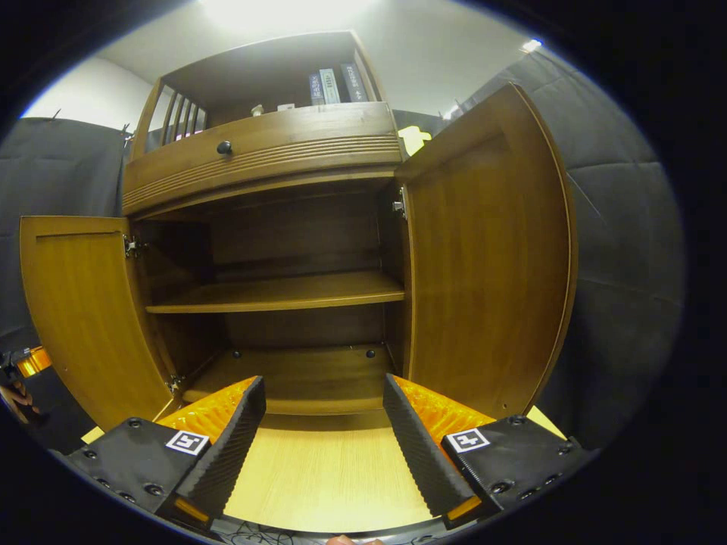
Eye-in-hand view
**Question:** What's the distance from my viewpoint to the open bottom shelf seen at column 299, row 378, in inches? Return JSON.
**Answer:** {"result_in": 22.6}

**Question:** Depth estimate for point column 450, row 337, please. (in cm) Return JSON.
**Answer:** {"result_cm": 25.5}

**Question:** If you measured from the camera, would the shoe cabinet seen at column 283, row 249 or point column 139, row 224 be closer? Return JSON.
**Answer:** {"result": "point column 139, row 224"}

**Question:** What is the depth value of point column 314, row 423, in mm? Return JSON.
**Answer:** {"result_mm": 493}

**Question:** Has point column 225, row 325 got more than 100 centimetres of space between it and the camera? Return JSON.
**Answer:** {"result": false}

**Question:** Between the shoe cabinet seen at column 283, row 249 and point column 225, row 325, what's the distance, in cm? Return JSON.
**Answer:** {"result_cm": 39.0}

